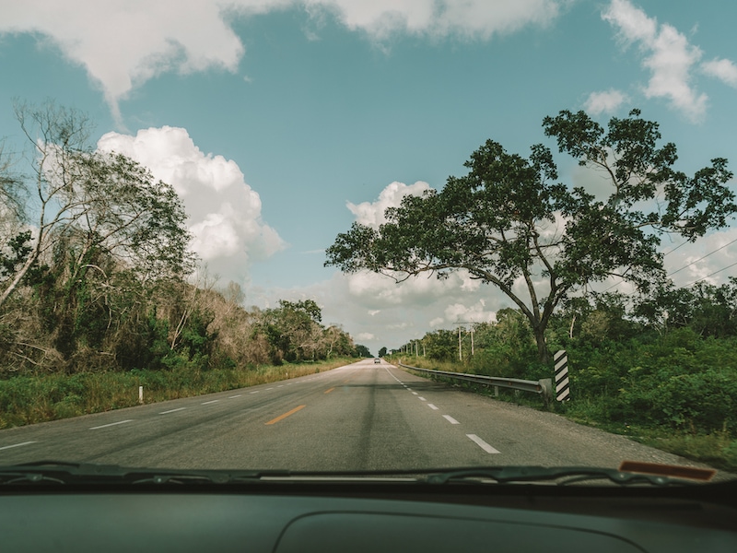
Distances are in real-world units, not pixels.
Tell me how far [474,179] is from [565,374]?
948 centimetres

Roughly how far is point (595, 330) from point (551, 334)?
886 cm

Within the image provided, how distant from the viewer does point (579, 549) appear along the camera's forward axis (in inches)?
67.9

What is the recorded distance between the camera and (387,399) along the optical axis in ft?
53.0

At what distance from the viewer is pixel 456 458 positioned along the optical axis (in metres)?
6.19

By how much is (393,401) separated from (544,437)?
7698mm

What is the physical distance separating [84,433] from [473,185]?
1601cm

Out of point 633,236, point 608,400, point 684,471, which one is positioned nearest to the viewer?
point 684,471

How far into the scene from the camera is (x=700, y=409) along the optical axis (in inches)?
345

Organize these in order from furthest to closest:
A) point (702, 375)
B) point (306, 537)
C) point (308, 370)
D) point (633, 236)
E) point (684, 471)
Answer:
point (308, 370), point (633, 236), point (702, 375), point (684, 471), point (306, 537)

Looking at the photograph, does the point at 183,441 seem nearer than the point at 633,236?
Yes

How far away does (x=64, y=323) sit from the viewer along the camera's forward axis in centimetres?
2799

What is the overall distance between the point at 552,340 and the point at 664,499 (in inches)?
1723

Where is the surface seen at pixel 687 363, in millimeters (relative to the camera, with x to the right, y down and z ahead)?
(7923, 2162, 12342)

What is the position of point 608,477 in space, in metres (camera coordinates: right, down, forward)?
(1.07, 0.90, 2.20)

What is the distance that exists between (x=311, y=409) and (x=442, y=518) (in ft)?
37.4

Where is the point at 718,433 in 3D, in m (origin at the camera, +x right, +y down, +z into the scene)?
(5.46, 2.45, 7.77)

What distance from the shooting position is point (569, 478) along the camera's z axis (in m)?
2.30

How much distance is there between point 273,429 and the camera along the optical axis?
905 centimetres

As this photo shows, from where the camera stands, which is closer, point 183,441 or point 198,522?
point 198,522

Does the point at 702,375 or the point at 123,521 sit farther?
the point at 702,375

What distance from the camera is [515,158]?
64.9 feet

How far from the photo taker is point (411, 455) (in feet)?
20.9
